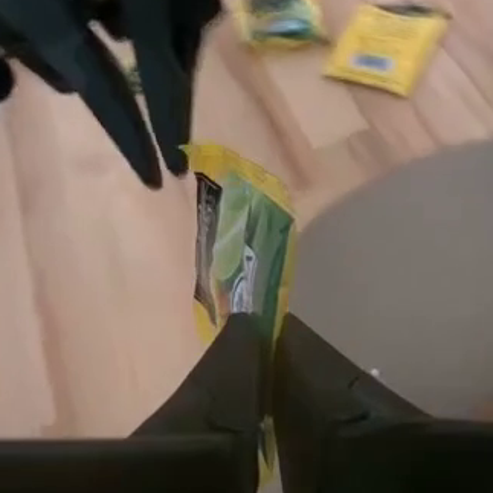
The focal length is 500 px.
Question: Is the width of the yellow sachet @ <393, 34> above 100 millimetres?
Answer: no

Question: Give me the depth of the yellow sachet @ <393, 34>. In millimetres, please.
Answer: approx. 360 millimetres

